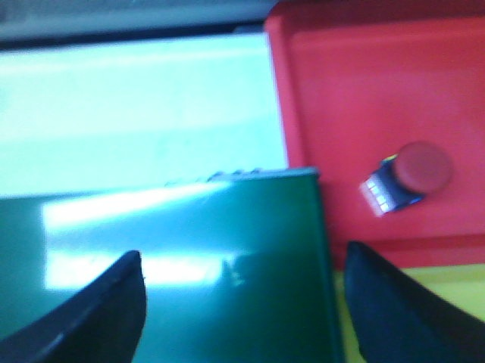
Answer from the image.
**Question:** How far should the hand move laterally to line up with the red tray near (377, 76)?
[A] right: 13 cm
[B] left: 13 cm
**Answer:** [A] right: 13 cm

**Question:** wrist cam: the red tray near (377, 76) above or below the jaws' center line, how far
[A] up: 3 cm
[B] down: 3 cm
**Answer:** [A] up: 3 cm

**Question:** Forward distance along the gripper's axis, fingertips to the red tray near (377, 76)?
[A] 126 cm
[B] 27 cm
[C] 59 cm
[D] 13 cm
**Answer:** [B] 27 cm

